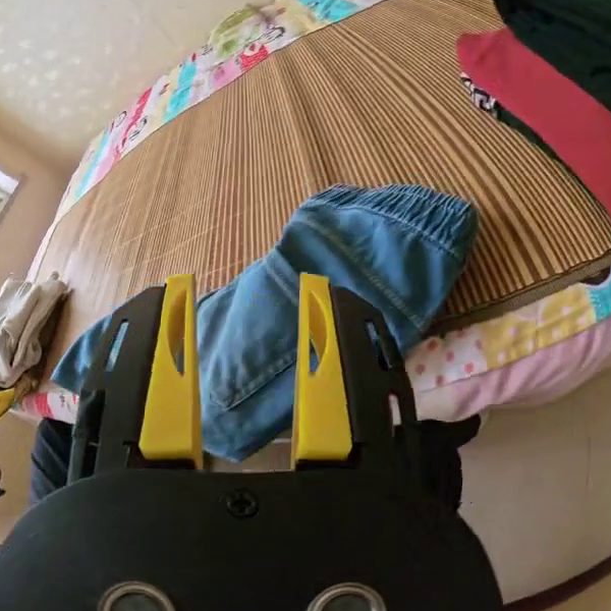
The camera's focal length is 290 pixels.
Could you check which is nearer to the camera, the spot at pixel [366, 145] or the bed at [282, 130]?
spot at pixel [366, 145]
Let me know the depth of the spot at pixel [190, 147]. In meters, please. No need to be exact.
0.55
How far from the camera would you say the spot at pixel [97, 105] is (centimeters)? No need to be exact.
108
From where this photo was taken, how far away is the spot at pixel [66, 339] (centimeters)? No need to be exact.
49
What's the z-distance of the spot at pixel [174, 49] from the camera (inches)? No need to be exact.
37
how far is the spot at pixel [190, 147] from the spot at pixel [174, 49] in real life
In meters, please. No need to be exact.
1.04
